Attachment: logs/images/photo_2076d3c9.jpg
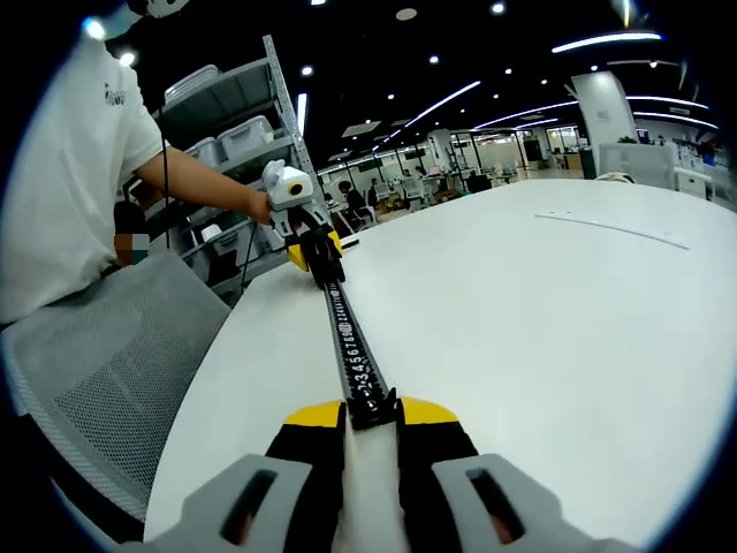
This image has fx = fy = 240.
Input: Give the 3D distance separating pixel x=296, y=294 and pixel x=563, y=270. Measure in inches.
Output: 14.2 inches.
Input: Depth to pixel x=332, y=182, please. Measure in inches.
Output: 214.7 inches.
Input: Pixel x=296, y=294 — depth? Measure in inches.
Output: 14.7 inches.
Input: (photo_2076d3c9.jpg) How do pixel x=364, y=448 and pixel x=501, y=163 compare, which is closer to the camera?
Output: Pixel x=364, y=448.
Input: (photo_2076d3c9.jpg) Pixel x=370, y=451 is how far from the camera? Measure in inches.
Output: 4.0 inches.
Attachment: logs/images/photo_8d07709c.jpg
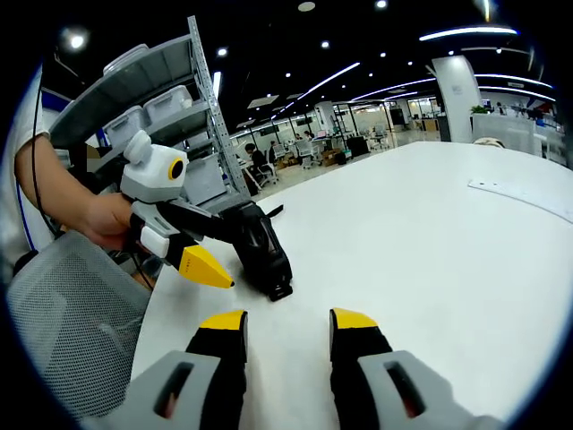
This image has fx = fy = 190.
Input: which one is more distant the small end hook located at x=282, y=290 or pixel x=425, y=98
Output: Pixel x=425, y=98.
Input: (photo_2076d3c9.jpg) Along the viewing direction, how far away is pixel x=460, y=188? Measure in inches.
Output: 189.5 inches.
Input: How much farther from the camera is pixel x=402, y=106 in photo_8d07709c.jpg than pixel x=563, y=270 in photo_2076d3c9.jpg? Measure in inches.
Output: 179.6 inches.
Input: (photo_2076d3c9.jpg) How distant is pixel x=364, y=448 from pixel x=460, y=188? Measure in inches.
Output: 218.0 inches.
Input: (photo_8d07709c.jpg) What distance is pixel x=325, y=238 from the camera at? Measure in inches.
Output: 9.8 inches.
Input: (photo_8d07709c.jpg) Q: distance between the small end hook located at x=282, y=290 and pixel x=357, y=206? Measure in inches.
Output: 8.0 inches.
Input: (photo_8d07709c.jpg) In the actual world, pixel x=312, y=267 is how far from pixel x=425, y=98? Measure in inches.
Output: 282.3 inches.
